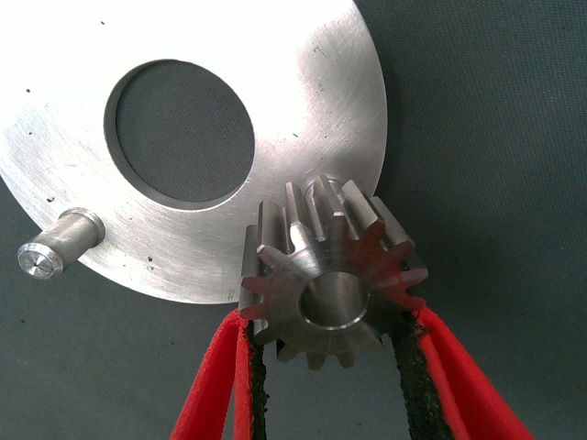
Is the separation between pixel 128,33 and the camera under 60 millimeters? No
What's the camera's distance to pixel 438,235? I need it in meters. 0.138 meters
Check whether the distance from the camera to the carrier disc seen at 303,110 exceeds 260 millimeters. No
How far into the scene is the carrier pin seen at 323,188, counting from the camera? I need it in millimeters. 84 millimeters
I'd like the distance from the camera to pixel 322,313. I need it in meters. 0.081 meters
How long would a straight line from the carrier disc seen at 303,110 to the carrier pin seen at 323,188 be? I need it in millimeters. 38 millimeters
